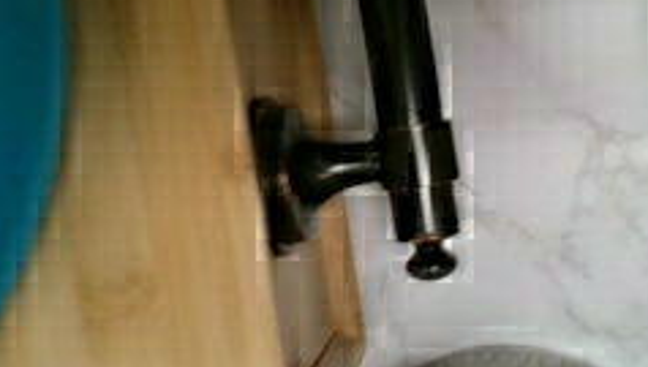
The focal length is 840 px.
### Is it the case that the spot at pixel <469, 352> is closer to the camera than the spot at pixel <396, 172>? Write 1 for yes and 0 for no.
0

### Seen from the camera, which is farther off, the spot at pixel <483, 55> or the spot at pixel <191, 357>?
The spot at pixel <483, 55>

### What's the camera's distance to the spot at pixel <55, 265>?
23.7 cm

### Tell me how far into the scene the spot at pixel <314, 316> sits, measured from the camera.
30.3 cm

### From where this photo was taken, how far away is the spot at pixel <123, 120>?
22.9 cm

### Please determine how far apart the spot at pixel <55, 265> and the spot at pixel <314, 316> are.
9.9 cm

